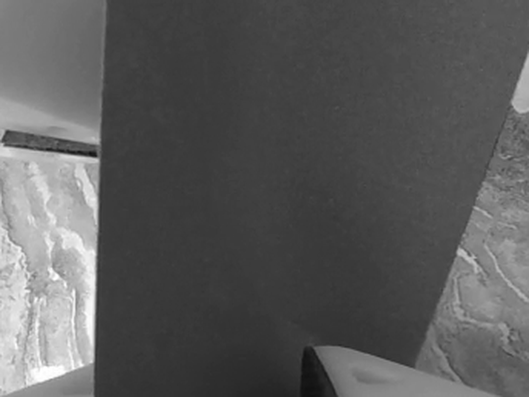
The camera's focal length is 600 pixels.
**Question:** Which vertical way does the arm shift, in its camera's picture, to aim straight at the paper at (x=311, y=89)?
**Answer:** Up

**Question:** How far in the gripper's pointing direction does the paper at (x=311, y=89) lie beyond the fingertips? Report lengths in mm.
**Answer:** 46 mm

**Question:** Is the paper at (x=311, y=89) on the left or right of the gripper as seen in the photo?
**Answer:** Right

